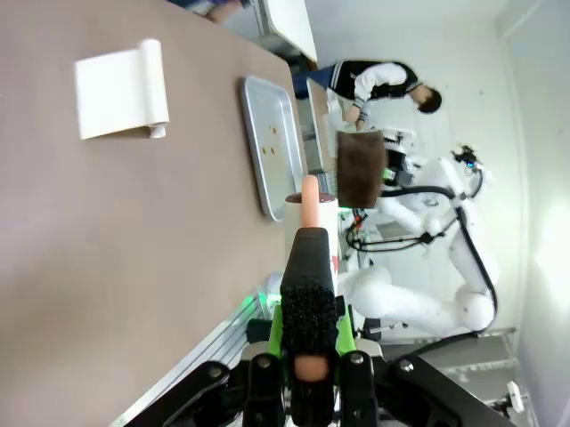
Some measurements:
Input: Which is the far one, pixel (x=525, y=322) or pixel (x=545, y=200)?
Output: pixel (x=525, y=322)
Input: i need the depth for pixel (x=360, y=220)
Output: approximately 7.5 ft
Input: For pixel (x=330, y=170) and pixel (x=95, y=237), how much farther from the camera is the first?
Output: approximately 5.9 ft
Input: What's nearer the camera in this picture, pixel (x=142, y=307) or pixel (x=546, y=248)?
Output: pixel (x=142, y=307)
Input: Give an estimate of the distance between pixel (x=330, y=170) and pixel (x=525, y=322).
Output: approximately 9.9 ft
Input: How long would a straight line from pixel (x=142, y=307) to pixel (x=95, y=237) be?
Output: approximately 0.4 ft
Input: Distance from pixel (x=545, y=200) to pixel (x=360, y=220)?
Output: approximately 6.5 ft
